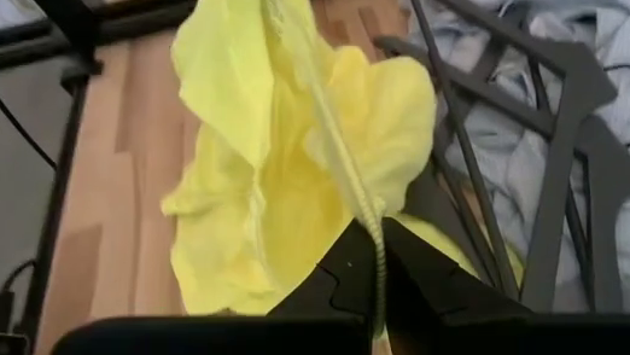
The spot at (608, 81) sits 13.7 inches from the camera.
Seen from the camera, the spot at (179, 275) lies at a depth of 15.2 inches.
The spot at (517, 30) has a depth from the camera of 15.8 inches.
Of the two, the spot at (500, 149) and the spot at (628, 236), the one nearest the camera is the spot at (628, 236).
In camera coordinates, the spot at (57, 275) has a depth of 16.2 inches.
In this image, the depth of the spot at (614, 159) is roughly 12.6 inches.
